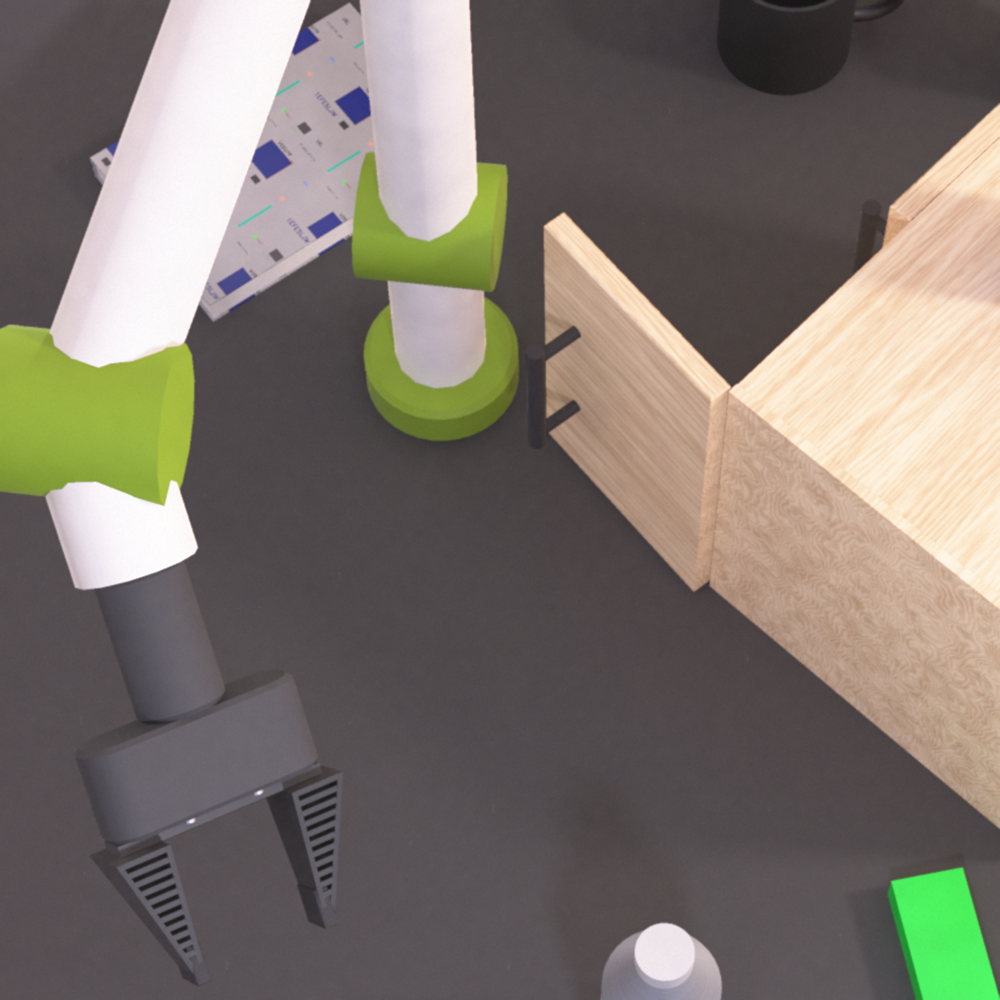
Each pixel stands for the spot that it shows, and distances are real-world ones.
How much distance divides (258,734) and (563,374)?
0.477 meters

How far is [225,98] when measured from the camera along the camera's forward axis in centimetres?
122.2

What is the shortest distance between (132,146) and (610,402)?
49.0 cm

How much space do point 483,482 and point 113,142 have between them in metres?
0.354

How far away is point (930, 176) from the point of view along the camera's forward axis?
158.5 cm

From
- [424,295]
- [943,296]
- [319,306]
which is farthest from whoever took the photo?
[319,306]

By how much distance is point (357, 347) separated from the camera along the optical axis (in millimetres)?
1818

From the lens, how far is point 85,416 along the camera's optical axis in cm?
122.1

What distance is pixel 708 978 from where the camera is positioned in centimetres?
147.9

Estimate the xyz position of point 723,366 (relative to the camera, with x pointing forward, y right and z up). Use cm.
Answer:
(180.6, 14.0, 8.4)

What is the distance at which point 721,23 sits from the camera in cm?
188.7

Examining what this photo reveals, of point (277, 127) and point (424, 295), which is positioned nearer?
point (424, 295)

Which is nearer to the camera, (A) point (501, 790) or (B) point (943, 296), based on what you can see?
(B) point (943, 296)

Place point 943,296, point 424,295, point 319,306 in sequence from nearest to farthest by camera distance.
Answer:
point 943,296, point 424,295, point 319,306

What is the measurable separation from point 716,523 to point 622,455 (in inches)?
2.89

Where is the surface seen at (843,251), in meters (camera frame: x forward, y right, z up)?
(1.843, 0.220, 0.159)

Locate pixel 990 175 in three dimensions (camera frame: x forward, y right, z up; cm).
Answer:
(158.4, 27.0, 17.9)

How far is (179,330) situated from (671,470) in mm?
463

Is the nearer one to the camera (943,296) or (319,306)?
(943,296)

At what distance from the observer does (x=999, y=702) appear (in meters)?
1.541

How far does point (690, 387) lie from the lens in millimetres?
1536

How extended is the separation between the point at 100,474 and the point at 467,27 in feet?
1.221

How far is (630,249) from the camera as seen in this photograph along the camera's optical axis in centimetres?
184.7
